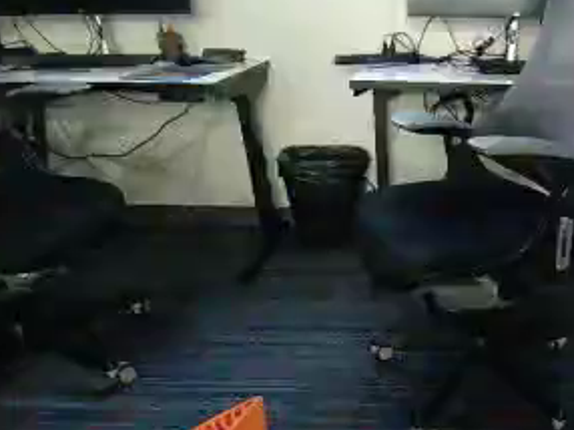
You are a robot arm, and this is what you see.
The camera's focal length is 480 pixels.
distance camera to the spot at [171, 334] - 1.75 m
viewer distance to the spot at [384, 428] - 1.18 m
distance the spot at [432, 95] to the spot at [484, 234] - 1.13 m
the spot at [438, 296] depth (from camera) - 1.06 m
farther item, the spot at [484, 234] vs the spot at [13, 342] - the spot at [13, 342]
